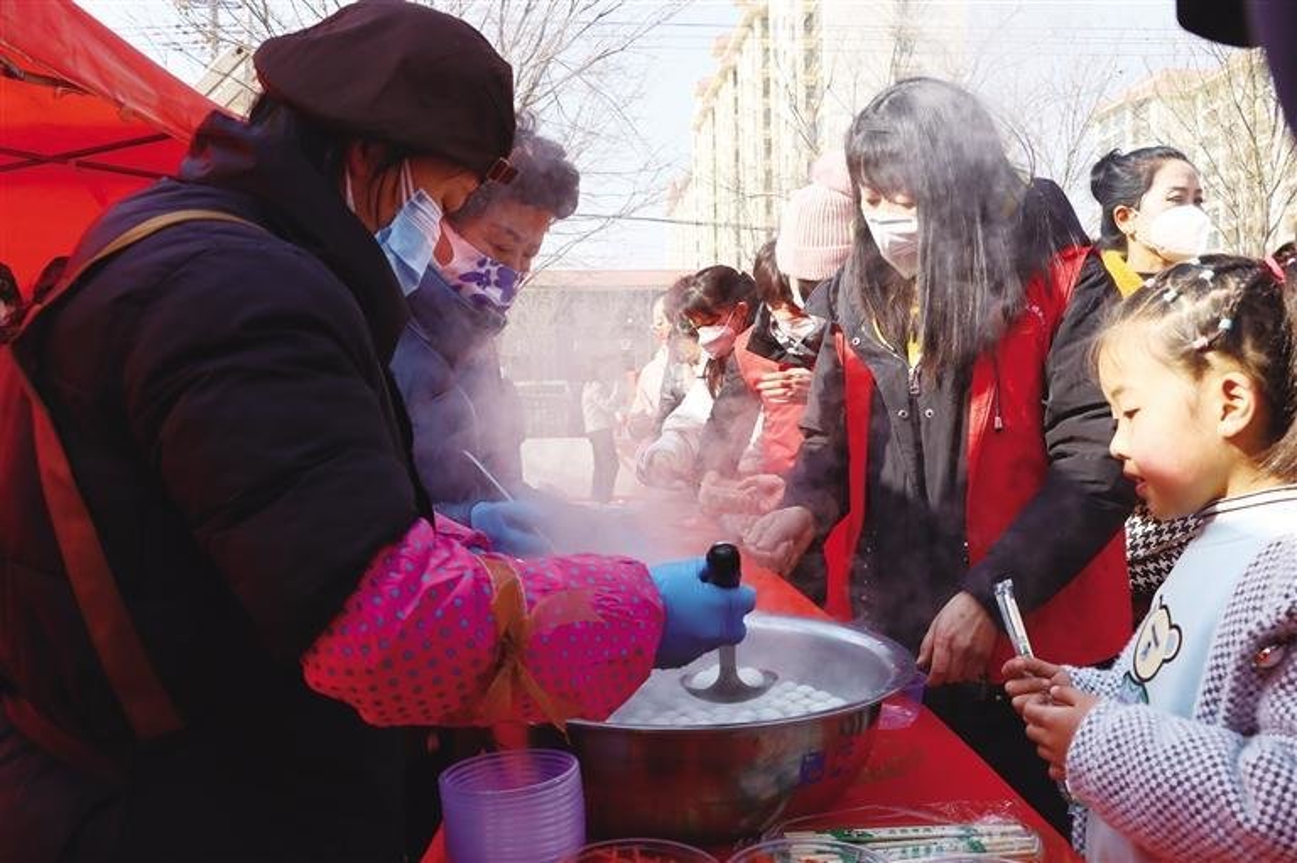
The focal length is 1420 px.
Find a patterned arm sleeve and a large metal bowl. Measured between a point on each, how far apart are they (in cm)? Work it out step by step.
Patterned arm sleeve: pixel (461, 647), depth ≈ 119.3 cm
Large metal bowl: pixel (742, 754), depth ≈ 138.1 cm
Gap across the image ≈ 28.2 cm
Depth gap = 138.1 − 119.3 = 18.8 cm
Total distance = √(gap across the image² + depth gap²) = √(28.2² + 18.8²) = 33.9 cm
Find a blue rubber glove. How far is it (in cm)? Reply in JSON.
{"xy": [698, 612], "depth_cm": 133.3}
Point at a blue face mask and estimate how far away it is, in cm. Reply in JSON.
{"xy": [411, 238], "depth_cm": 167.6}
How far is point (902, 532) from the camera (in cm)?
222.3
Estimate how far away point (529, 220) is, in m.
2.350
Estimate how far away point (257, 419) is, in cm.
113.5
